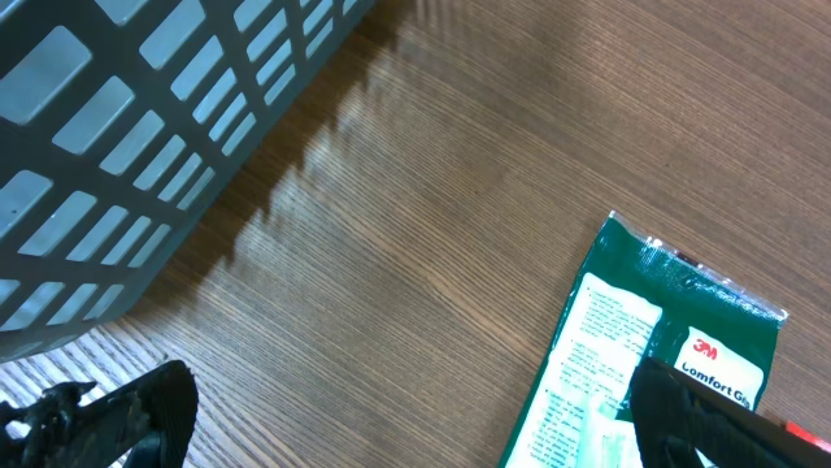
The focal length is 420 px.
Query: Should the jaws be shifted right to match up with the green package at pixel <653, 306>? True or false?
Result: true
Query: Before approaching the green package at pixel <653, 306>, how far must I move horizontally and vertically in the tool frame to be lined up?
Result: The gripper should go 15.0 centimeters right and 8.5 centimeters down.
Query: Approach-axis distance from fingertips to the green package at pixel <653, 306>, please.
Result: 14.7 centimeters or so.
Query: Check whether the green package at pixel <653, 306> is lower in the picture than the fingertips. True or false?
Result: False.
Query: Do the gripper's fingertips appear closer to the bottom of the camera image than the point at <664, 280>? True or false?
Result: True.
